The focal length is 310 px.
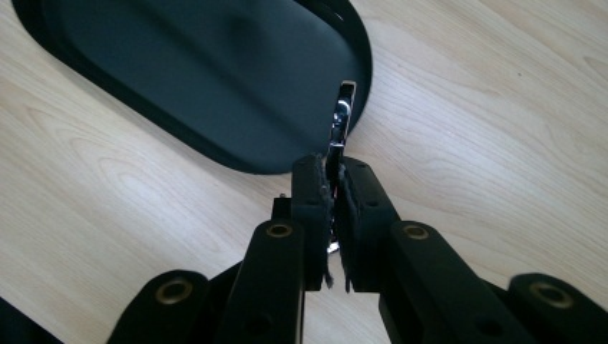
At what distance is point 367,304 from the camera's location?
24.5 centimetres

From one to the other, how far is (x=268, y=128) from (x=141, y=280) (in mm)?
161

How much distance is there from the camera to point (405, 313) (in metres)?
0.066

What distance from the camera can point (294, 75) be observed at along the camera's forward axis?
0.821 ft

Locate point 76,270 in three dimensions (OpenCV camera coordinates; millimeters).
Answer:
(-186, 81, 253)

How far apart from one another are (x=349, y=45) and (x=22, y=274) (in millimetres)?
326

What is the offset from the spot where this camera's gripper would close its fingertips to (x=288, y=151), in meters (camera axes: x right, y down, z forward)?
(-0.020, -0.023, 0.136)

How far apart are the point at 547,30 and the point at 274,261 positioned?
0.304 metres

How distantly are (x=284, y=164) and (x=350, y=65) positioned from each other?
0.313 feet

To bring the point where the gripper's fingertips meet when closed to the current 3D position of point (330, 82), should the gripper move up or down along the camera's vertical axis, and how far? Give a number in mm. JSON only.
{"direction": "up", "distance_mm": 78}

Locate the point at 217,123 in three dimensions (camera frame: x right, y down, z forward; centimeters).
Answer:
(-6.9, -3.9, 25.1)

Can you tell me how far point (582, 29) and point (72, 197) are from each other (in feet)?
1.431

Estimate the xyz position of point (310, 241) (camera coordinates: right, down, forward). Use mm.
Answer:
(2, 18, 80)

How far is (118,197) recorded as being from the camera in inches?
10.02

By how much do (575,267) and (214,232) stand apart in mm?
285

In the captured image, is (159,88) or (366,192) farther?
(159,88)

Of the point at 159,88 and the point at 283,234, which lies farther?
the point at 159,88

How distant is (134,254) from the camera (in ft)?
0.827

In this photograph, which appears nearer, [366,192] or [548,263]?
[366,192]

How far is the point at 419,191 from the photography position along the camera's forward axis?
247mm

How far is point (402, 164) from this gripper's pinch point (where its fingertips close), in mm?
153

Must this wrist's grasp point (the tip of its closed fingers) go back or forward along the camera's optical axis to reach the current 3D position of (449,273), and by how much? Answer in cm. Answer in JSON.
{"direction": "back", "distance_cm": 5.3}

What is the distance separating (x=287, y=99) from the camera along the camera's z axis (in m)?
0.250

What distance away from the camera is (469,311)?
0.050 metres

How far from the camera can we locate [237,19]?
25.3 centimetres
